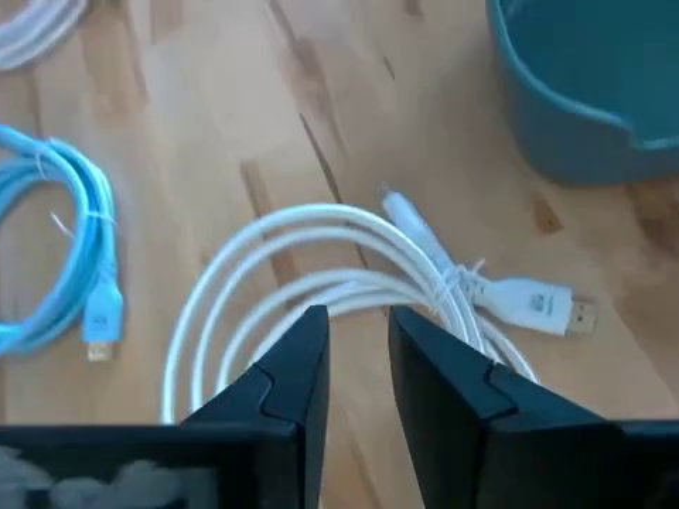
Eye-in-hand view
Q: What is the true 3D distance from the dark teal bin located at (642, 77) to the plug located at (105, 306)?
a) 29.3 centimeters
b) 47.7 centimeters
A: a
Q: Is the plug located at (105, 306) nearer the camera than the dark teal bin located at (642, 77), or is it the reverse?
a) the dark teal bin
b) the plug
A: a
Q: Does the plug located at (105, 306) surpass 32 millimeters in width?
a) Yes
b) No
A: b
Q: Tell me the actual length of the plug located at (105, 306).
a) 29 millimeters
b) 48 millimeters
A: b
